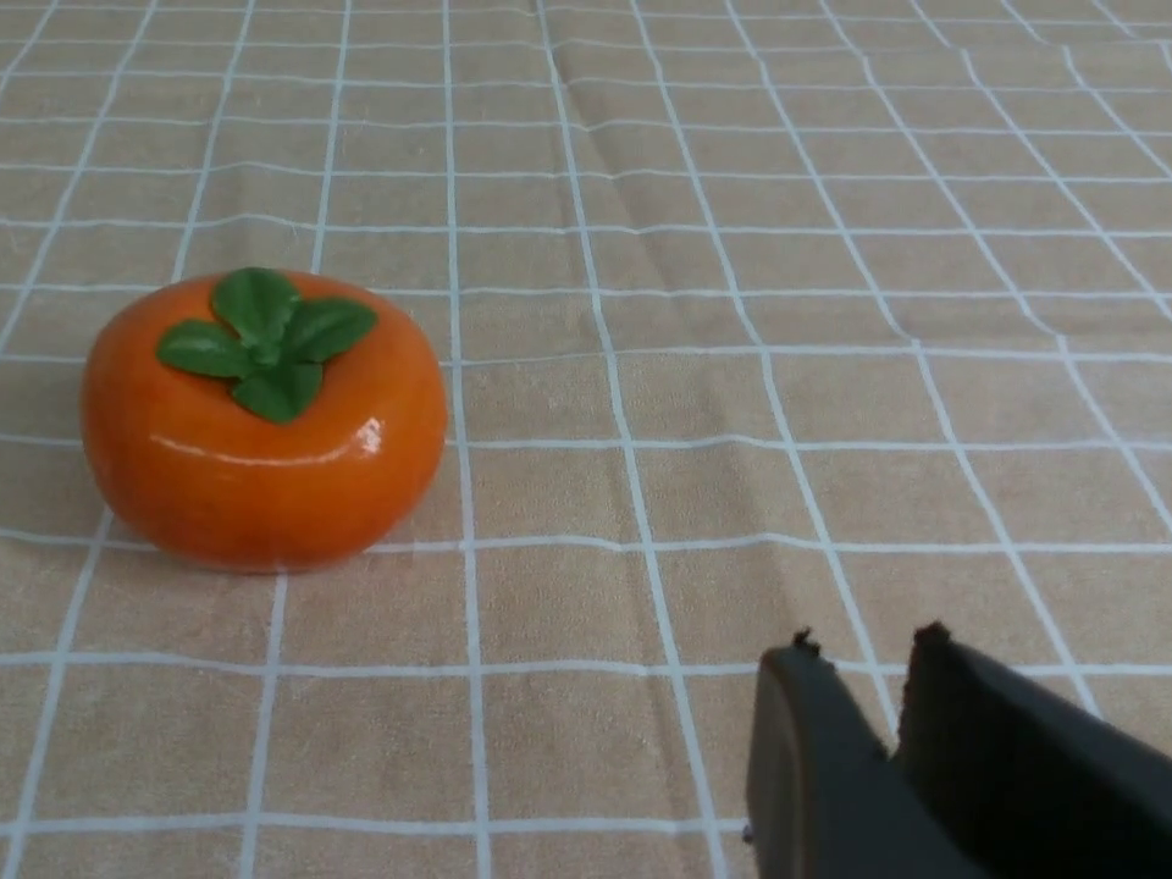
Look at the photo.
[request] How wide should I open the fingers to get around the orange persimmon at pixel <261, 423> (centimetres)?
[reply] 8.7 cm
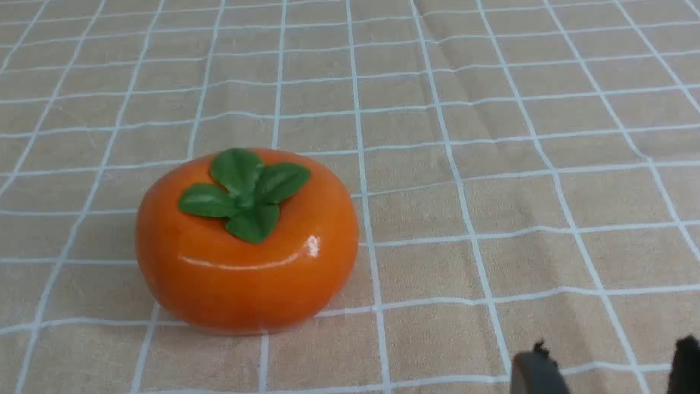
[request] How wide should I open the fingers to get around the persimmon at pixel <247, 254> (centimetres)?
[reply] 8.8 cm
